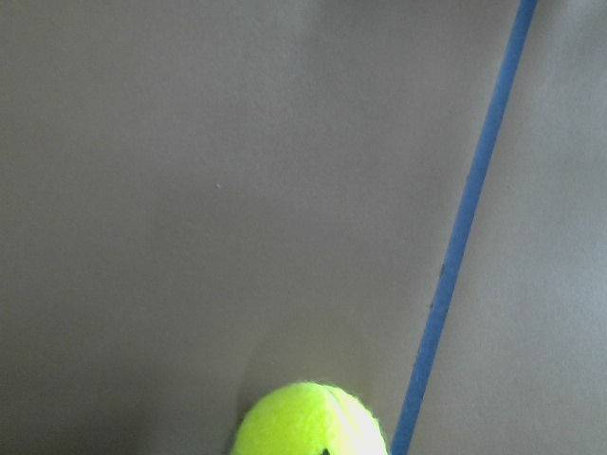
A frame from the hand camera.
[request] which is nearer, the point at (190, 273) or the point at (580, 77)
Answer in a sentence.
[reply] The point at (190, 273) is closer.
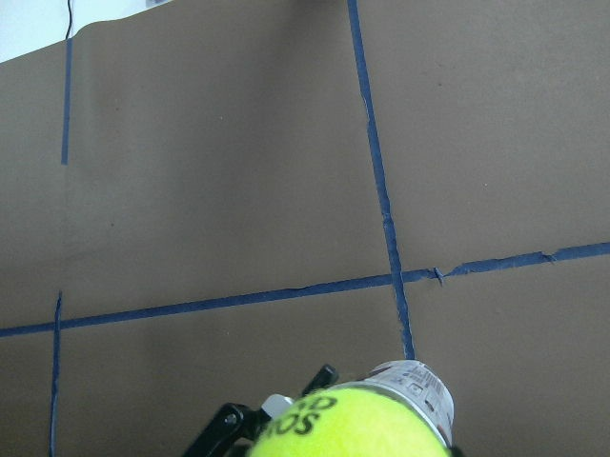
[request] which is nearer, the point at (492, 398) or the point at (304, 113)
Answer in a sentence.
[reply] The point at (492, 398) is closer.
